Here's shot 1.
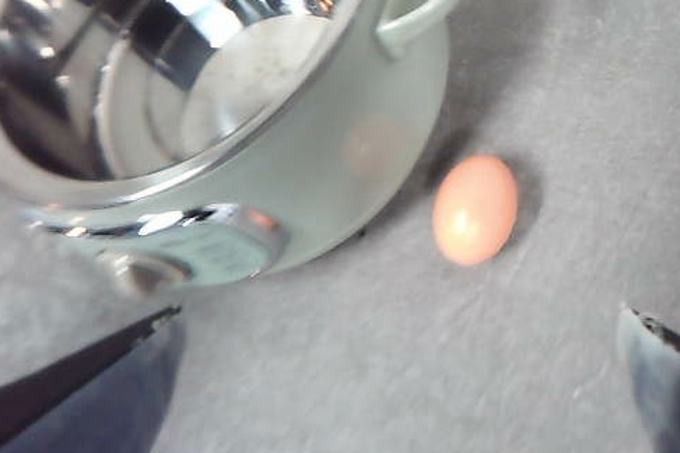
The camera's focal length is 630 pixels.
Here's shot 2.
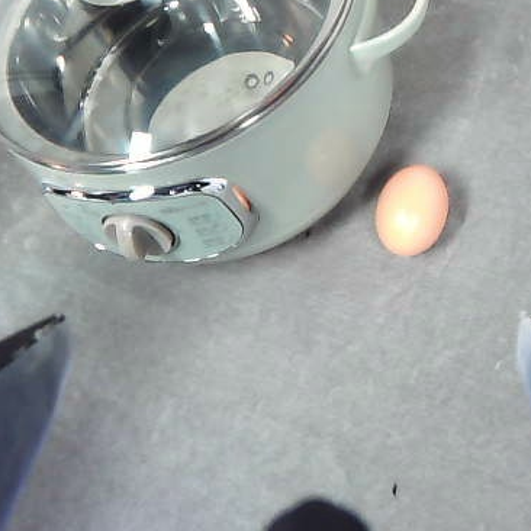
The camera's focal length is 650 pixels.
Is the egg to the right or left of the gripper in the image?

Right

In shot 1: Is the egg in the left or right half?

Right

